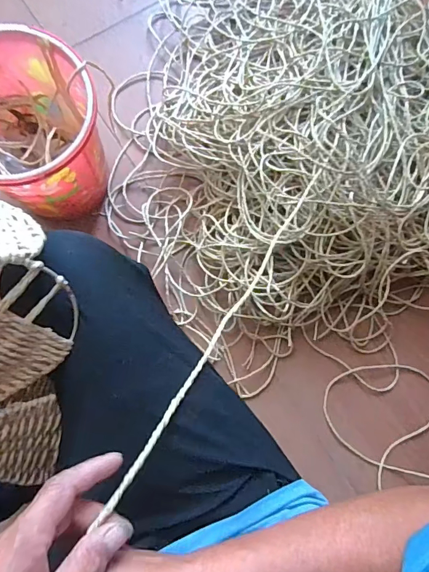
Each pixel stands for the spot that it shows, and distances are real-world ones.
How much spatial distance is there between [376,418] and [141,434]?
638 mm

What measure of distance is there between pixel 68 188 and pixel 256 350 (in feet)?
1.513

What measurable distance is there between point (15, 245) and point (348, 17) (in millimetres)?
806

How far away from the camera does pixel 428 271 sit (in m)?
0.799

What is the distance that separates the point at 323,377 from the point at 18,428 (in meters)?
0.606

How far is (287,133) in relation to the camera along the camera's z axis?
0.768 meters

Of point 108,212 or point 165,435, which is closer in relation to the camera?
point 165,435

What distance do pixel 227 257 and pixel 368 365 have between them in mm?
364

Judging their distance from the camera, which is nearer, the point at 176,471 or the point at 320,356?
the point at 176,471

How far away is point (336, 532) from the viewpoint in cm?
31.2

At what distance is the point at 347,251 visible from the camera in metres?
0.778

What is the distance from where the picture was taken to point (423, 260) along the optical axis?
2.598 ft

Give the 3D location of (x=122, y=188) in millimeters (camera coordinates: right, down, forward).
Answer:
(-189, -201, 867)

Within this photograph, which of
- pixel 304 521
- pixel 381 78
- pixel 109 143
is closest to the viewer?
pixel 304 521

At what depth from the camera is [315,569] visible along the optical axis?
0.961ft

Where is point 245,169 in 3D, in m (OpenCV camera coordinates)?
(0.056, -0.211, 0.760)

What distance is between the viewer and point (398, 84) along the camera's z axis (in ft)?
2.567

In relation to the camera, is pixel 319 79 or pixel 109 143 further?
pixel 109 143

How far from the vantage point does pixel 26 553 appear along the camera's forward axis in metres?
0.248

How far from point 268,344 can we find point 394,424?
297 millimetres

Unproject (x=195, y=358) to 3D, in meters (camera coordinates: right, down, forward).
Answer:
(-0.018, 0.069, 0.394)

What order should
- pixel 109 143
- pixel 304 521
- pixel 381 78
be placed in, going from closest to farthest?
pixel 304 521 → pixel 381 78 → pixel 109 143

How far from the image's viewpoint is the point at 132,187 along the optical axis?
87.8cm
